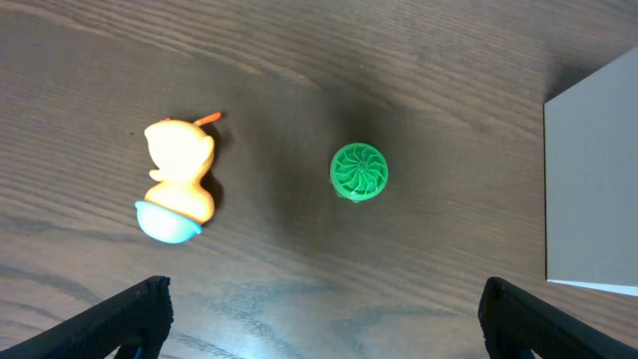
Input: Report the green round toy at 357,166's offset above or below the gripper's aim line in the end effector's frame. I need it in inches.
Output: Down 1.6 in
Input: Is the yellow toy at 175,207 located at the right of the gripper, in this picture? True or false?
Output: False
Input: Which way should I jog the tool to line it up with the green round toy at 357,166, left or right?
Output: Right
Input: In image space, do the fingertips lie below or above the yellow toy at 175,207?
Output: Below
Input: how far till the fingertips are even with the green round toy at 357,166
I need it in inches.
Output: Approx. 7.5 in
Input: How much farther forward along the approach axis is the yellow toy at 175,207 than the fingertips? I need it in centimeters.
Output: Approx. 14.4 cm
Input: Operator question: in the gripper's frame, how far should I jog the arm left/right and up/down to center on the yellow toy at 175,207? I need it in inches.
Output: Left 4.4 in; down 2.3 in
